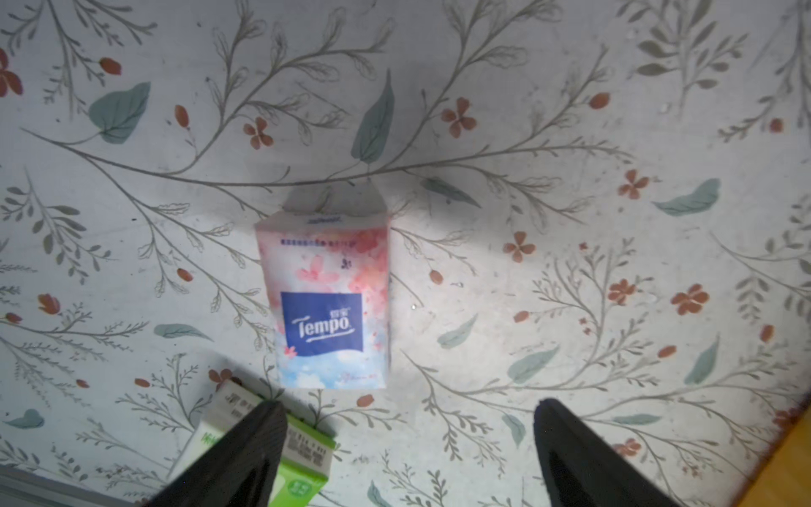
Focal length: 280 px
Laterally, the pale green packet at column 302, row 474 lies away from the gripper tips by 5.4 cm to the left.
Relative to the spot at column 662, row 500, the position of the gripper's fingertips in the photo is higher.
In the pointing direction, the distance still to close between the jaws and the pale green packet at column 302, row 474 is 2.3 cm.
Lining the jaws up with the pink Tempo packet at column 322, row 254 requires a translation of 3.1 cm to the left and 3.9 cm up.
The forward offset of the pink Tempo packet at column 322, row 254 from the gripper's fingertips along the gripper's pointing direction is 3.4 cm.
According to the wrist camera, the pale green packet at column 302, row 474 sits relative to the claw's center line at 7.8 cm down.
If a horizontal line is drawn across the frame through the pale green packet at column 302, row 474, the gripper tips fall above it.
